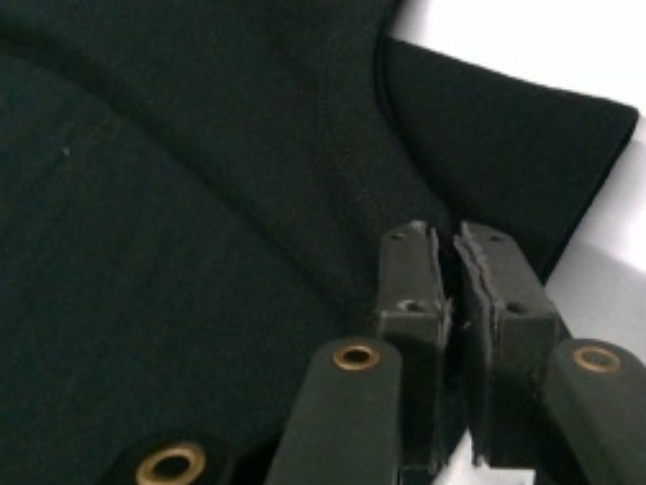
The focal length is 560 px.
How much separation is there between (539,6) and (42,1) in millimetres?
227

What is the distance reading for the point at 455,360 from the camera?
90 mm

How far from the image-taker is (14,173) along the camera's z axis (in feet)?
0.831

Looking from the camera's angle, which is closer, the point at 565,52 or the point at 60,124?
the point at 565,52

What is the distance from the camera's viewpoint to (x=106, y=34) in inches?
9.29

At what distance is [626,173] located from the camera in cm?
11.6

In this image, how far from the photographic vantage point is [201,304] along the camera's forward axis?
0.173 meters

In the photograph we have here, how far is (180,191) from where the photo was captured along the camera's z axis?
195 mm

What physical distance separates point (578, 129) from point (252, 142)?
10.1cm

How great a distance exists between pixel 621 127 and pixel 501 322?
7.0 cm

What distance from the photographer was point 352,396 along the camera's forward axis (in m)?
0.064

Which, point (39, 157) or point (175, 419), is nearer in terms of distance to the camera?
point (175, 419)

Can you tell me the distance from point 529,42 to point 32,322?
19.1 centimetres

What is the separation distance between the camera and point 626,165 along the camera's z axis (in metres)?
0.114

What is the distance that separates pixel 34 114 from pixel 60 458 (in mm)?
155

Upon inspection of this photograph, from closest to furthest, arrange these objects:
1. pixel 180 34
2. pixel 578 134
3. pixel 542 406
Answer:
pixel 542 406 → pixel 578 134 → pixel 180 34

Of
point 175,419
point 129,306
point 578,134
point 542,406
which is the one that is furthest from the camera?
point 129,306

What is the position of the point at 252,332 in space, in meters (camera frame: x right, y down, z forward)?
(-0.019, 0.024, 0.156)

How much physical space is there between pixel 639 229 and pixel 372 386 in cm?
8.4

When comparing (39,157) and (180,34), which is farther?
(39,157)

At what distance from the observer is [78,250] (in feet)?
0.698

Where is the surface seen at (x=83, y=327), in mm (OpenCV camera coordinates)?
(-79, 28, 196)

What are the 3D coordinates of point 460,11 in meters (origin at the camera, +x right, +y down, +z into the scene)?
(0.042, -0.070, 0.163)
